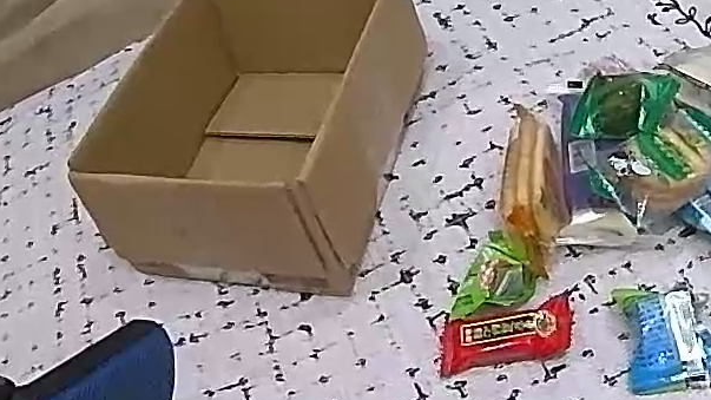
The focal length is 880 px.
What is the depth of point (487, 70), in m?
0.588
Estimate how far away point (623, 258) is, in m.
0.450
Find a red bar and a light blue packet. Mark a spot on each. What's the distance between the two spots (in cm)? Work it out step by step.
Red bar: at (506, 334), depth ~ 41.7 cm
Light blue packet: at (671, 343), depth ~ 38.5 cm
Gap across the image ~ 7.5 cm
Depth gap = 41.7 - 38.5 = 3.2 cm
Straight-line distance = sqrt(gap across the image**2 + depth gap**2) = sqrt(7.5**2 + 3.2**2) = 8.2 cm
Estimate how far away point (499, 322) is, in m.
0.422
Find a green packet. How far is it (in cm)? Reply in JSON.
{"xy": [496, 273], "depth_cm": 43.4}
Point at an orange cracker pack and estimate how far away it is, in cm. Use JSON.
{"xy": [532, 184], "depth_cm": 42.9}
